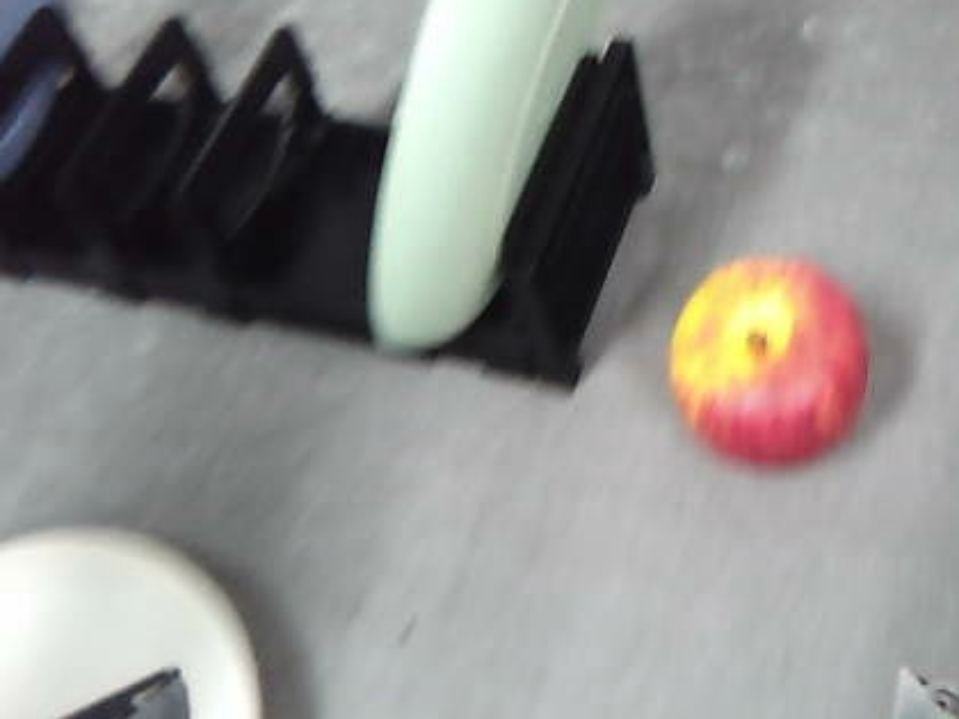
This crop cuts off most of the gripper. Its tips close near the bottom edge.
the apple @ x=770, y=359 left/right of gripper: Right
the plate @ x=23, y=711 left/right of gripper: Left
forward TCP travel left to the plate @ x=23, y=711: 24.1 cm
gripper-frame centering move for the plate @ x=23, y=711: Left: 21.7 cm; down: 15.7 cm
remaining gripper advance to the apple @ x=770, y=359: 22.8 cm
